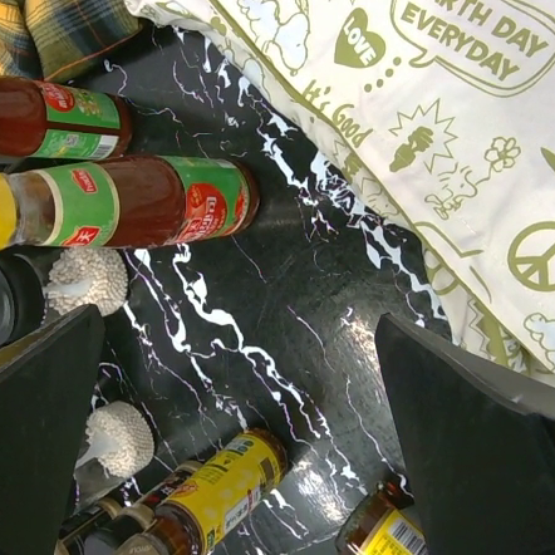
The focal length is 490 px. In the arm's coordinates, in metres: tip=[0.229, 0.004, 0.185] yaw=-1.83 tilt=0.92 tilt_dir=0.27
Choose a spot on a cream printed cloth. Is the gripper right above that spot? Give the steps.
Cream printed cloth: pixel (462, 80)
Spot straight below the gripper: (399, 261)
Offset right in the picture ≈ 0.041 m
Offset up in the picture ≈ 0.090 m
Picture right, in the arm's axes = (cos(yaw), sin(yaw)) = (cos(-1.83), sin(-1.83)) = (-0.256, -0.967)
Picture up, in the arm's axes = (-sin(yaw), cos(yaw)) = (0.967, -0.256)
Move = offset right × picture right + offset up × picture up = 0.041 × (-0.256, -0.967) + 0.090 × (0.967, -0.256) = (0.077, -0.063) m
Goal = tip + move = (0.229, 0.004) + (0.077, -0.063) = (0.306, -0.059) m
Length of the move = √(0.077² + (-0.063)²) = 0.099 m
Lined up (within 0.02 m)? 0.099 ≥ 0.02, so no
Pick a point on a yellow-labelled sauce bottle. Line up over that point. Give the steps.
Yellow-labelled sauce bottle: pixel (225, 491)
Spot straight below the gripper: (399, 261)
Offset right in the picture ≈ -0.080 m
Offset up in the picture ≈ -0.137 m
Picture right, in the arm's axes = (cos(yaw), sin(yaw)) = (cos(-1.83), sin(-1.83)) = (-0.256, -0.967)
Picture up, in the arm's axes = (-sin(yaw), cos(yaw)) = (0.967, -0.256)
Move = offset right × picture right + offset up × picture up = -0.080 × (-0.256, -0.967) + (-0.137) × (0.967, -0.256) = (-0.112, 0.112) m
Goal = tip + move = (0.229, 0.004) + (-0.112, 0.112) = (0.117, 0.116) m
Length of the move = √((-0.112)² + 0.112²) = 0.158 m
Lined up before moving (within 0.02 m)? 0.158 ≥ 0.02, so no
